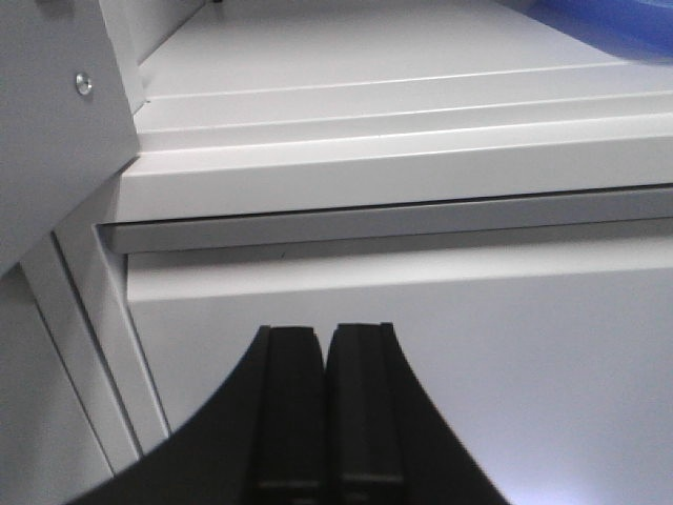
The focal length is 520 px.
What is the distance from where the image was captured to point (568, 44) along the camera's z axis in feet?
1.09

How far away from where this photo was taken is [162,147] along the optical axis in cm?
24.1

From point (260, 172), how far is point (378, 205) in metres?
0.06

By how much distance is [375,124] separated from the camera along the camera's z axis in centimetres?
23.6

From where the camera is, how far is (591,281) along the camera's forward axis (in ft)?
0.82

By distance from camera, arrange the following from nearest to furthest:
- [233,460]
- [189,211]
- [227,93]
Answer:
[233,460]
[189,211]
[227,93]

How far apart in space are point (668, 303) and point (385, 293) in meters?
0.14

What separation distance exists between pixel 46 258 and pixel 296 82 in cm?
16.1

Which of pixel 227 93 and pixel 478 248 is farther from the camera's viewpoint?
pixel 227 93

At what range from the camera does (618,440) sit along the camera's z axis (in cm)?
31.4

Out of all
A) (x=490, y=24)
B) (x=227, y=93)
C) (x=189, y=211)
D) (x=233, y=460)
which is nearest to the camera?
(x=233, y=460)

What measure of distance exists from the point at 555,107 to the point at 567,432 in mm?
195

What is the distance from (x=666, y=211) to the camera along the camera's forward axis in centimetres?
23.5

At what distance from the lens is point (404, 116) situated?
235mm

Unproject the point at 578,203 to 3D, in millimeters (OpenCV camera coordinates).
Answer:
(113, -11, 232)

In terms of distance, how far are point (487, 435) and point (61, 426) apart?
0.25 m

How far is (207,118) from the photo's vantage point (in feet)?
0.82

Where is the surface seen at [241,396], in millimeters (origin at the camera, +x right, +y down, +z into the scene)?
(-14, 28, 88)

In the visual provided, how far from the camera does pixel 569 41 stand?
337 millimetres

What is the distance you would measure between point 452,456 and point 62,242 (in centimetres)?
21.8

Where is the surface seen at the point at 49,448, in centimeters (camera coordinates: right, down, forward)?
(-16.0, 12.8, 30.5)

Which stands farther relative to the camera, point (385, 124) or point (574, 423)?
point (574, 423)
